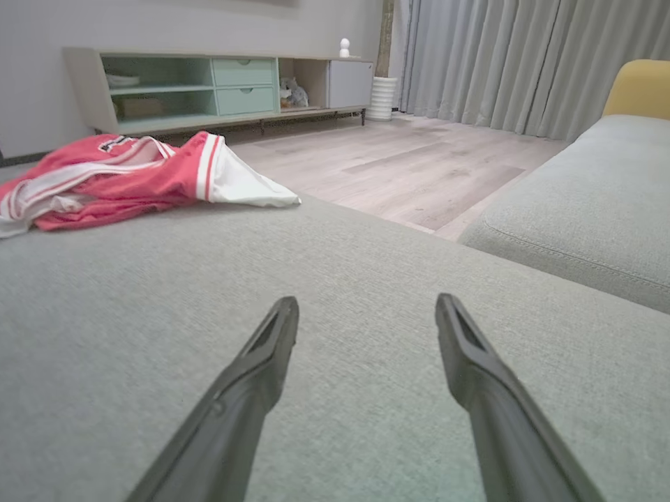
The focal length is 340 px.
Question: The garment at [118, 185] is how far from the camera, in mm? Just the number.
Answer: 378

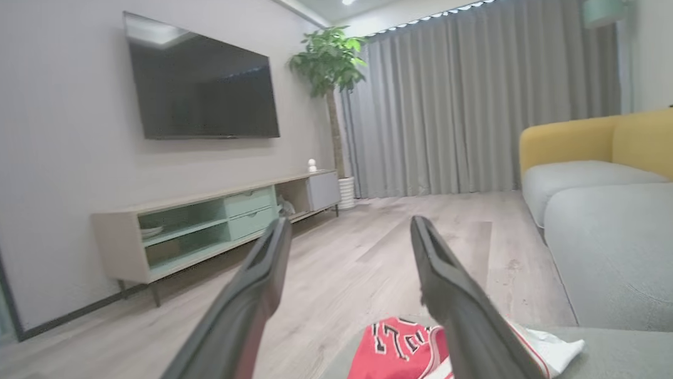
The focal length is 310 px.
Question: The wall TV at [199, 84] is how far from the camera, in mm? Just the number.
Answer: 2123

